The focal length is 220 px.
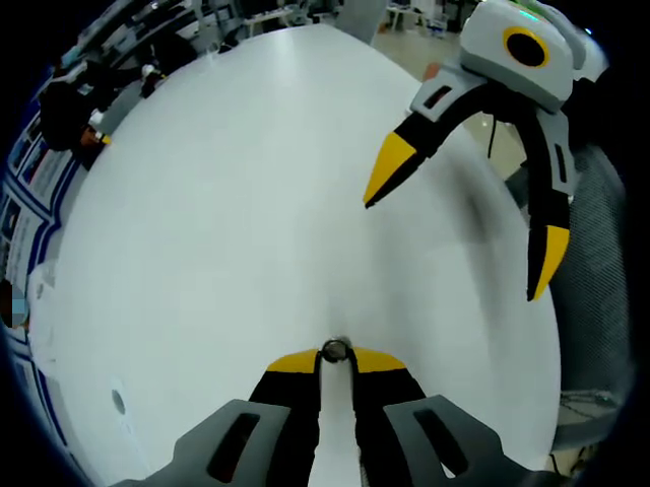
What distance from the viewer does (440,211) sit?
20.0cm

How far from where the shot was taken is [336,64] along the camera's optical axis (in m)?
0.368

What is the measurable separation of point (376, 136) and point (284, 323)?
24.3 cm

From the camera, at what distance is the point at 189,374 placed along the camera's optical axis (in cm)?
15.3

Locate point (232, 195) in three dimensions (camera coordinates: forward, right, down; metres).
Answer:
(0.228, -0.114, -0.062)

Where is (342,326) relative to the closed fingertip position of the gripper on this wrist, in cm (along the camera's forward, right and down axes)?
(5.1, 0.7, 0.5)

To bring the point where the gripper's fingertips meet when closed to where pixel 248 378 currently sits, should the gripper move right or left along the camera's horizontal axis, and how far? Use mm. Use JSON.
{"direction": "left", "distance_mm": 75}

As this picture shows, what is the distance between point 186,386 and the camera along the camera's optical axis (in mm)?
148

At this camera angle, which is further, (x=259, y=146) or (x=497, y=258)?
(x=259, y=146)

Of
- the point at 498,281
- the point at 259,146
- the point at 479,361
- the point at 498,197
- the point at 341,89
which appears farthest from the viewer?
the point at 341,89

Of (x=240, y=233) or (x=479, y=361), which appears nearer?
(x=479, y=361)

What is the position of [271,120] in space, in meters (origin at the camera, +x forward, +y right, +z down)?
(0.282, -0.090, -0.198)

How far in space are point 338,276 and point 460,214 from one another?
14.5 cm

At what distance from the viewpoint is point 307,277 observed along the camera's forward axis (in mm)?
185

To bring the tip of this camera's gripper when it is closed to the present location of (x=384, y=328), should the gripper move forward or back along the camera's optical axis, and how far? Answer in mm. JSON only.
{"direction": "forward", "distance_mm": 48}

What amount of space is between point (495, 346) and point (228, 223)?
30.1cm

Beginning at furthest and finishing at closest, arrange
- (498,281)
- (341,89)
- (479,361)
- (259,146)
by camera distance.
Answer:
(341,89)
(259,146)
(498,281)
(479,361)

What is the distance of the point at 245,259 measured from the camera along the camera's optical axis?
19.6 cm

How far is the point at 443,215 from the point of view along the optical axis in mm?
198

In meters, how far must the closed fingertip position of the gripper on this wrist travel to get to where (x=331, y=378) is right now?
0.059

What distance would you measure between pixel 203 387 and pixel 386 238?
0.751 feet

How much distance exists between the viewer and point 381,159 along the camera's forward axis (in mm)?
119

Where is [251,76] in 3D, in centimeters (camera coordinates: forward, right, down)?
(38.6, -19.8, -43.2)

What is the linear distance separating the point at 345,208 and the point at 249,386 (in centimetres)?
19.0

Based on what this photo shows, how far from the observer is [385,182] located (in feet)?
0.390

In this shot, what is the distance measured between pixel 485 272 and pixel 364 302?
12.8cm

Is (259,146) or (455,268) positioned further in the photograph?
(259,146)
